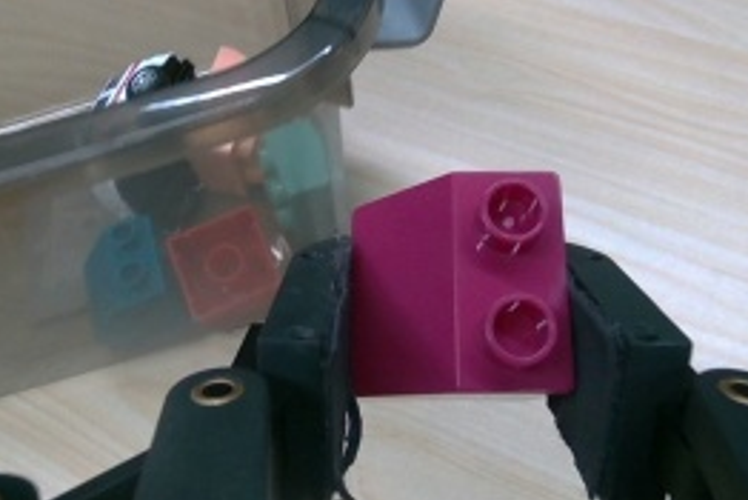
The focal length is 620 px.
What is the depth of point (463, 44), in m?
0.286
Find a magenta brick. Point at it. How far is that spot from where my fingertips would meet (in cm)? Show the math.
Where the fingertips would meet: pixel (442, 284), depth: about 11.2 cm
Magenta brick: pixel (458, 244), depth: about 8.5 cm
Forward = object depth - fingertip depth = 8.5 - 11.2 = -2.7 cm
Right of the fingertips: about 0.0 cm
Down from the fingertips: about -0.7 cm
Distance = sqrt(forward^2 + right^2 + down^2) = sqrt((-2.7)^2 + 0.0^2 + (-0.7)^2) = 2.8 cm
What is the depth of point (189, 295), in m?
0.187
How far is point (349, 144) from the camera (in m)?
0.264
